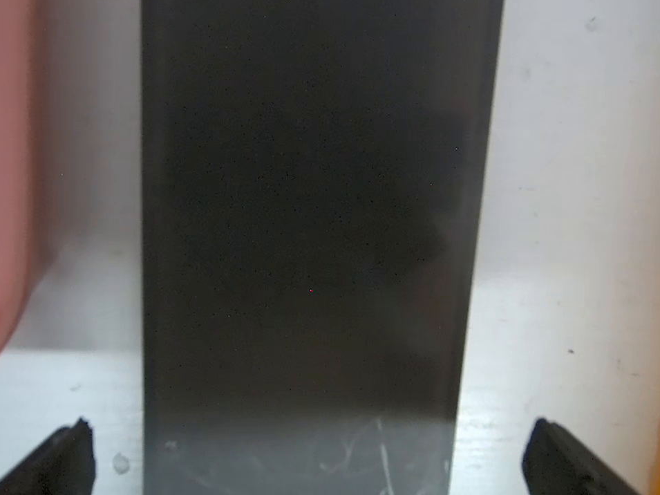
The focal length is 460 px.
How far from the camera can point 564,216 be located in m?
0.13

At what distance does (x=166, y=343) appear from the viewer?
0.310 feet

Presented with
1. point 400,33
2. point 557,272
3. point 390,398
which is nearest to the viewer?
point 400,33

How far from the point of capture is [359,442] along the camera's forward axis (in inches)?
4.26

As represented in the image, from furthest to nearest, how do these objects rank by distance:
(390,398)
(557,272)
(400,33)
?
(557,272) → (390,398) → (400,33)

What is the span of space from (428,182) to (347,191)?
0.02 meters

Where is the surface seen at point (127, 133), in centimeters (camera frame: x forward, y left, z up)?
(10.2, 4.6, 2.5)

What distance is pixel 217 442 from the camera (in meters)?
0.10

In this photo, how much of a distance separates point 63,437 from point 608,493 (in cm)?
9.4

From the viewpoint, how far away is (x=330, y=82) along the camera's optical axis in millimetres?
86

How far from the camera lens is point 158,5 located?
0.252 feet

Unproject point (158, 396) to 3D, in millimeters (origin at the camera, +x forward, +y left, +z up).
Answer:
(97, 35, -27)

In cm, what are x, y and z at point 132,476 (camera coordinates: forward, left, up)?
(12.7, 5.1, -5.4)

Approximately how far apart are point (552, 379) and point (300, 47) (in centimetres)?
11.5

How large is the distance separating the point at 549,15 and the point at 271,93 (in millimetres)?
77

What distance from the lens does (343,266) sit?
97 mm

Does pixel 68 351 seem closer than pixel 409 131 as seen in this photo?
No

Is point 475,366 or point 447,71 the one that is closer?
point 447,71

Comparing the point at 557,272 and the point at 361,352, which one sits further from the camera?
the point at 557,272

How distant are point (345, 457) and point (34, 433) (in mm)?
77

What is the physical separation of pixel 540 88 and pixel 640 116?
1.20 inches

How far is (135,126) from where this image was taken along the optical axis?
10.2 cm

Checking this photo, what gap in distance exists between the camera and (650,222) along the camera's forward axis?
0.14 metres
